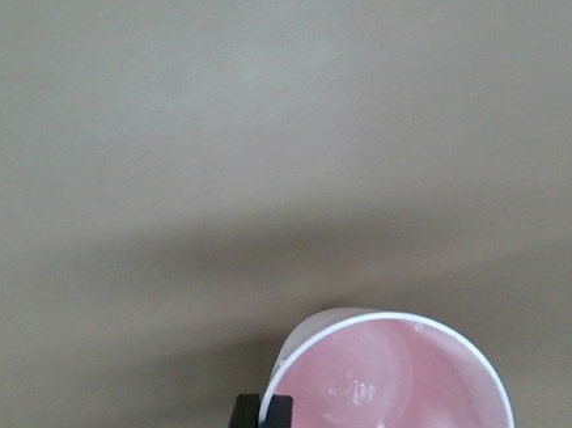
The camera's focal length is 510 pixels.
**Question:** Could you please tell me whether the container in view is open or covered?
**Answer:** Open, with no lid

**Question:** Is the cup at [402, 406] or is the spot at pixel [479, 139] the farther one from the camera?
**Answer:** the spot at pixel [479, 139]

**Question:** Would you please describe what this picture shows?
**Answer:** A cup with a white rim and a pink inside is at the bottom of the view, with black gripper tips at its rim and a plain beige surface behind it.

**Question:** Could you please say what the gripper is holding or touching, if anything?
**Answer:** The gripper's black tips are at the rim of the cup, one on each side of its wall.

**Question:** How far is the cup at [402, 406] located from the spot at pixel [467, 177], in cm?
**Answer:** about 11.7cm

